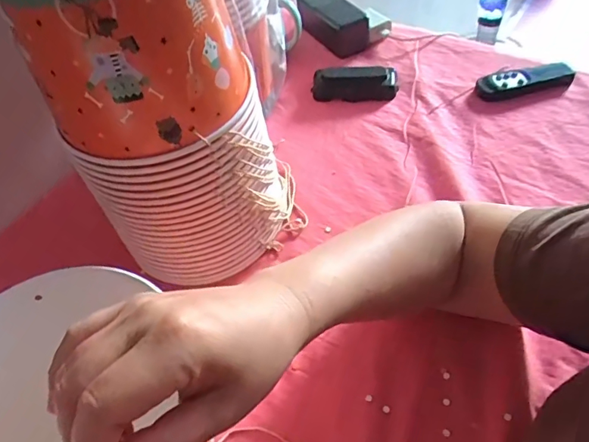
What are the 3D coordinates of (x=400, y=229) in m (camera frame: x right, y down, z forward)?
(0.076, 0.006, 0.334)

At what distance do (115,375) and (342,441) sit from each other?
226mm

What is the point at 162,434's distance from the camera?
19.1cm

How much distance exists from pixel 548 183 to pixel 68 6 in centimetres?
46.0

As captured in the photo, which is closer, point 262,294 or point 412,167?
point 262,294

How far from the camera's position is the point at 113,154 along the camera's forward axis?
0.325 m

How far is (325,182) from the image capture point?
0.518 meters

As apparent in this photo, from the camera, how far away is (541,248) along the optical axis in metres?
0.300

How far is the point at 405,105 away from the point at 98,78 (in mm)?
404

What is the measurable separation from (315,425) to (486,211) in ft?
0.693

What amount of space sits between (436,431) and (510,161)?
1.000 feet

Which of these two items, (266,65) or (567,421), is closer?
(567,421)

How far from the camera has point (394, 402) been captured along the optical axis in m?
0.361

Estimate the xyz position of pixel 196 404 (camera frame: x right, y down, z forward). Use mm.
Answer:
(-41, 77, 197)

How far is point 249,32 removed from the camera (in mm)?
481

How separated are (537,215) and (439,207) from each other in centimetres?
7.1

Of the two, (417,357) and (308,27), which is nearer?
(417,357)

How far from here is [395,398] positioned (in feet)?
1.188

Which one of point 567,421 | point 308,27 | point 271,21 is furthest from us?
point 308,27

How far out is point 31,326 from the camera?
317 millimetres

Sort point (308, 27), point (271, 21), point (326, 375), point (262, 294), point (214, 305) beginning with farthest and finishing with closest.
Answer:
point (308, 27), point (271, 21), point (326, 375), point (262, 294), point (214, 305)

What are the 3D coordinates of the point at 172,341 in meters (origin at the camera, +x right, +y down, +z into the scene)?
(-0.048, 0.047, 0.183)

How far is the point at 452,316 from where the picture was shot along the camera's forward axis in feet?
1.262
